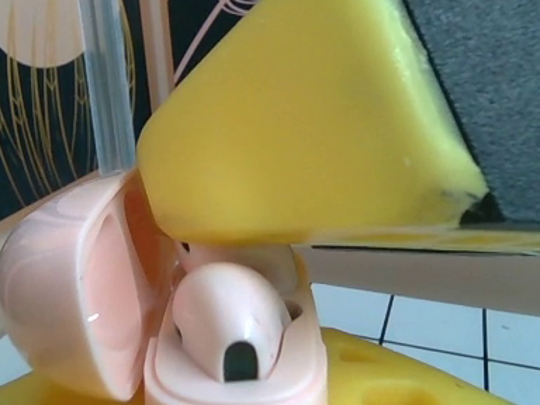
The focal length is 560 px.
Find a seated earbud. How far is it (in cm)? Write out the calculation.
Position in the image: (231, 317)
Opposite edges: (173, 303), (280, 340)
Size in the image = sqrt((280 - 173)**2 + (340 - 303)**2) = 113 px
Physical size ~ 1.3 cm
Distance = focal length * physical size / size in the image = 560 * 1.3 / 113 = 6.4 cm
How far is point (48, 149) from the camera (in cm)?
72.6
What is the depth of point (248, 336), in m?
0.06
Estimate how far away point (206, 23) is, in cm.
73.9
